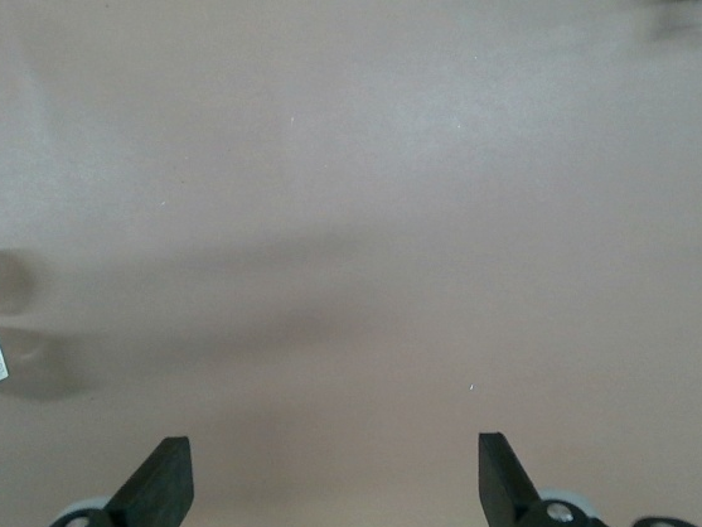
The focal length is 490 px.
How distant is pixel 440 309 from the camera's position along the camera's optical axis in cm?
60.8

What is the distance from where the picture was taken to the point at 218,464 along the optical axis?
0.670 meters

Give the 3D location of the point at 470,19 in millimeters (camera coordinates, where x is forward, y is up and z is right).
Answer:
(540, 274, 135)

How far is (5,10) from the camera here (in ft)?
1.872

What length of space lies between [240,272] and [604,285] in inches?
17.82

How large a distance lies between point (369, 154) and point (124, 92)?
0.978ft

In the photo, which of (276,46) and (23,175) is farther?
(23,175)

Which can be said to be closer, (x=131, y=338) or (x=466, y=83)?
(x=466, y=83)

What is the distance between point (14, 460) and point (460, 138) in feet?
2.425

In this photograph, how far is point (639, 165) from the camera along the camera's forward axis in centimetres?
55.9

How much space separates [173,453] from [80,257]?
57.0 cm

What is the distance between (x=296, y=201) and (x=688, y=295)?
498 mm

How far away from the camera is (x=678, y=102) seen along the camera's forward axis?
54.2 cm

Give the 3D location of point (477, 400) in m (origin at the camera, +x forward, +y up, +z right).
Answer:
(0.629, -0.178, 0.165)

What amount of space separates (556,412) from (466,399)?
120mm

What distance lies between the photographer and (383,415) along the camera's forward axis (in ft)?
2.104

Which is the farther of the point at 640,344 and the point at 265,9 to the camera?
the point at 640,344

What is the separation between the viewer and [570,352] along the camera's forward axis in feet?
1.997

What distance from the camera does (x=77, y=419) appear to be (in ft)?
2.199

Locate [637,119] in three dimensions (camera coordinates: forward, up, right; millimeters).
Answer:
(549, 167, 332)

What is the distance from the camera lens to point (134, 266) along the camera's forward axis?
622mm
